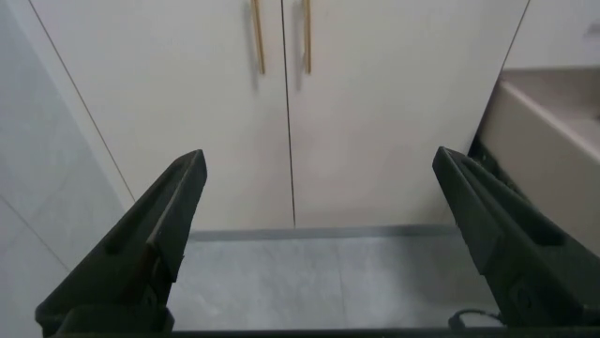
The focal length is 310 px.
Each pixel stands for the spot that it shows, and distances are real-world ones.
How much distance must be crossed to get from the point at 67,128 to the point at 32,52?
130mm

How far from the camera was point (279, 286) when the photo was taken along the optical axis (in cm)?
82.8

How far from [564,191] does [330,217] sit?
0.47 m

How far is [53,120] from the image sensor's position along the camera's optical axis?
1.731 feet

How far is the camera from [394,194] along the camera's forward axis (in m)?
0.74

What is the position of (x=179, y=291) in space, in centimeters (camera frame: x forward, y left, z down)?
(82.1, 31.7, 32.0)

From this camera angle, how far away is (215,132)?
0.61m

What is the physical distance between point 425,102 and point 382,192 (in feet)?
0.78

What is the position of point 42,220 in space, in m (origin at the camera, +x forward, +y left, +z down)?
(0.508, 0.422, 0.081)

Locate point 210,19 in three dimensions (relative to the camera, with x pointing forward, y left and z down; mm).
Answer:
(470, 134, -231)

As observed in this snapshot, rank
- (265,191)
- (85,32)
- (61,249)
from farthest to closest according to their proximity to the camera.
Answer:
(265,191) → (61,249) → (85,32)

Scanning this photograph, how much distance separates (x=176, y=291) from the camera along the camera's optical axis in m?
0.82

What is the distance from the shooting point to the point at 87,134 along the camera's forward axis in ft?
1.96

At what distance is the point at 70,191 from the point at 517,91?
826 mm

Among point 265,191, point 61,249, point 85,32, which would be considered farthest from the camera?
point 265,191

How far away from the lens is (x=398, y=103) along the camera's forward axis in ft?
1.90

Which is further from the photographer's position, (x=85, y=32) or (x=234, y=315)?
(x=234, y=315)

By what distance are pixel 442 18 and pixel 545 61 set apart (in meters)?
0.21

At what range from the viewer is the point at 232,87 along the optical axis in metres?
0.55

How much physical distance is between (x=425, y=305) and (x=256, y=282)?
44.1 centimetres

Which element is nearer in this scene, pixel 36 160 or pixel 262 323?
pixel 36 160

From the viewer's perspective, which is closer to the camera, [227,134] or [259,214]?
[227,134]

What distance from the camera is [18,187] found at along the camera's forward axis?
46.1 cm
